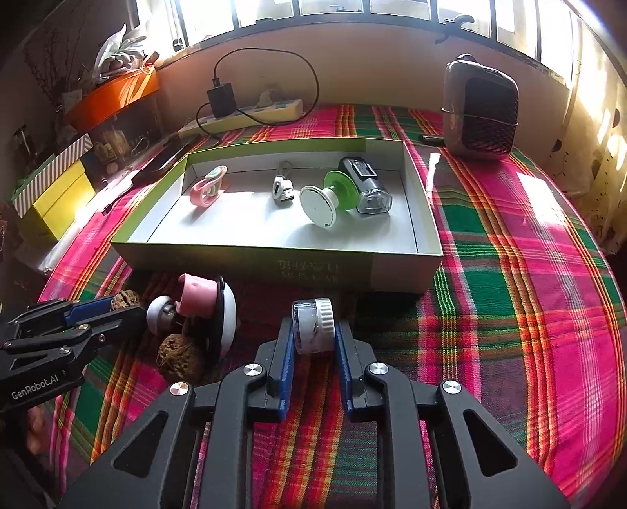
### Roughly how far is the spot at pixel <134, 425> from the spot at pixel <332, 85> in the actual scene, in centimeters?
approximately 56.8 centimeters

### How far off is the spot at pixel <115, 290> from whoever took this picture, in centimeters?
approximately 16.6 centimeters

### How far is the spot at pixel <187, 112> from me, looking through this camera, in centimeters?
approximately 47.6 centimeters

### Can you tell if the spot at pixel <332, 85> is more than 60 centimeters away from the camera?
no

